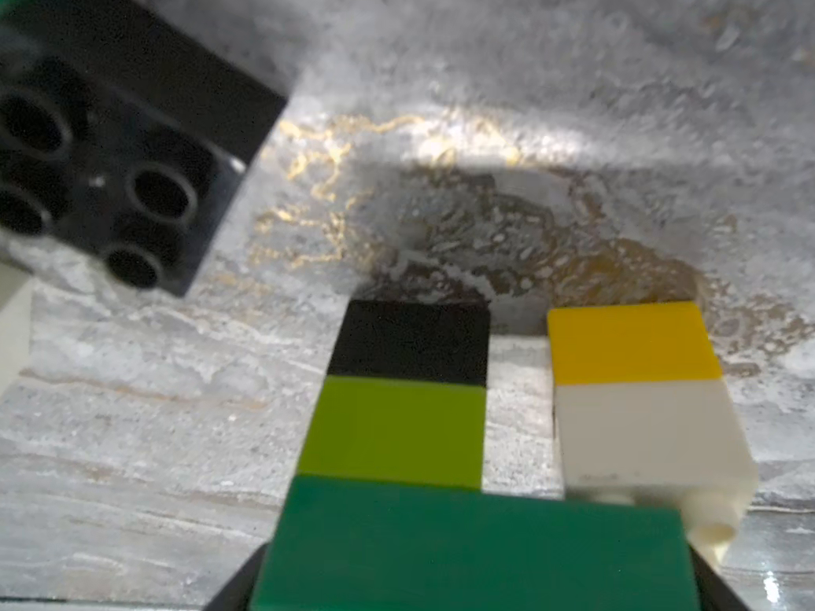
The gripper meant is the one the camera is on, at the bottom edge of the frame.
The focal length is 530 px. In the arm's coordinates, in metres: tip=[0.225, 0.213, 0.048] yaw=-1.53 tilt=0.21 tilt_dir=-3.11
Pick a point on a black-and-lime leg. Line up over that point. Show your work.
Black-and-lime leg: pixel (400, 396)
Spot straight below the gripper: (481, 571)
Offset right in the picture ≈ -0.015 m
Offset up in the picture ≈ 0.022 m
Picture right, in the arm's axes = (cos(yaw), sin(yaw)) = (cos(-1.53), sin(-1.53)) = (0.041, -0.999)
Picture up, in the arm's axes = (-sin(yaw), cos(yaw)) = (0.999, 0.041)
Move = offset right × picture right + offset up × picture up = -0.015 × (0.041, -0.999) + 0.022 × (0.999, 0.041) = (0.021, 0.016) m
New position = tip + move = (0.225, 0.213) + (0.021, 0.016) = (0.246, 0.229) m
Distance to move = √(0.021² + 0.016²) = 0.026 m
Already lined up (within 0.02 m)? 0.026 ≥ 0.02, so no
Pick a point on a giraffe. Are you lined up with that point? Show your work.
Giraffe: pixel (462, 546)
Spot straight below the gripper: (481, 571)
Offset right in the picture ≈ -0.003 m
Offset up in the picture ≈ 0.020 m
Picture right, in the arm's axes = (cos(yaw), sin(yaw)) = (cos(-1.53), sin(-1.53)) = (0.041, -0.999)
Picture up, in the arm's axes = (-sin(yaw), cos(yaw)) = (0.999, 0.041)
Move = offset right × picture right + offset up × picture up = -0.003 × (0.041, -0.999) + 0.020 × (0.999, 0.041) = (0.020, 0.004) m
New position = tip + move = (0.225, 0.213) + (0.020, 0.004) = (0.245, 0.217) m
Distance to move = √(0.020² + 0.004²) = 0.02040 m
Lined up (within 0.02 m)? 0.02040 ≥ 0.02, so no
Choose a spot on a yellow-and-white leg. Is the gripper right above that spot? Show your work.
Yellow-and-white leg: pixel (643, 396)
Spot straight below the gripper: (481, 571)
Offset right in the picture ≈ 0.029 m
Offset up in the picture ≈ 0.022 m
Picture right, in the arm's axes = (cos(yaw), sin(yaw)) = (cos(-1.53), sin(-1.53)) = (0.041, -0.999)
Picture up, in the arm's axes = (-sin(yaw), cos(yaw)) = (0.999, 0.041)
Move = offset right × picture right + offset up × picture up = 0.029 × (0.041, -0.999) + 0.022 × (0.999, 0.041) = (0.023, -0.028) m
New position = tip + move = (0.225, 0.213) + (0.023, -0.028) = (0.248, 0.185) m
Distance to move = √(0.023² + (-0.028)²) = 0.036 m
Lined up (within 0.02 m)? 0.036 ≥ 0.02, so no
